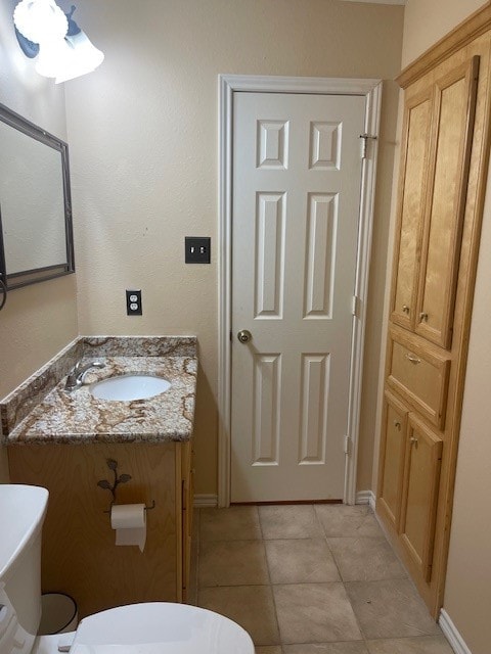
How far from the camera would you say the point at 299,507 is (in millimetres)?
2449

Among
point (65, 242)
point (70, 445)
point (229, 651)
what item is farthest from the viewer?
point (65, 242)

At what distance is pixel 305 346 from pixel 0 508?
1.54m

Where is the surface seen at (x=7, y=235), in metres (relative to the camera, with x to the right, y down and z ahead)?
(-0.72, -0.28, 1.43)

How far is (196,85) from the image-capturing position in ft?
6.72

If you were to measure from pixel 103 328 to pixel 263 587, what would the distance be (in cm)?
132

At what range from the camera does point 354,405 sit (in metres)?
2.36

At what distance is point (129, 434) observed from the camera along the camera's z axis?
55.8 inches

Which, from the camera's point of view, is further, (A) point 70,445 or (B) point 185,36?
(B) point 185,36

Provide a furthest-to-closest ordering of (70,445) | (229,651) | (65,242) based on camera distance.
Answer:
(65,242)
(70,445)
(229,651)

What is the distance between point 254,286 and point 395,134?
95cm

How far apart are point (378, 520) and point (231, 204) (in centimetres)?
169

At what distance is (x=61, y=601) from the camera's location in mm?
1535

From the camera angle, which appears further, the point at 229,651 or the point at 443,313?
the point at 443,313

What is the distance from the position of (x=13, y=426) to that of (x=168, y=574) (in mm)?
697

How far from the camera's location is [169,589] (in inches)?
61.4

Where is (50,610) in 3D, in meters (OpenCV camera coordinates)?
(-0.64, 0.93, 1.54)

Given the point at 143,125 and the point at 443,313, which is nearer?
the point at 443,313

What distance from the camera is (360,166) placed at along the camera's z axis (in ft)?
7.06

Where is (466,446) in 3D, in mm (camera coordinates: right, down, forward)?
(730, 393, 1544)

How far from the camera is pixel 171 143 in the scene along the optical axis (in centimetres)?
208

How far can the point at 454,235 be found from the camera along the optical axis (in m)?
1.55

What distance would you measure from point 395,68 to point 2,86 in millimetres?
1614
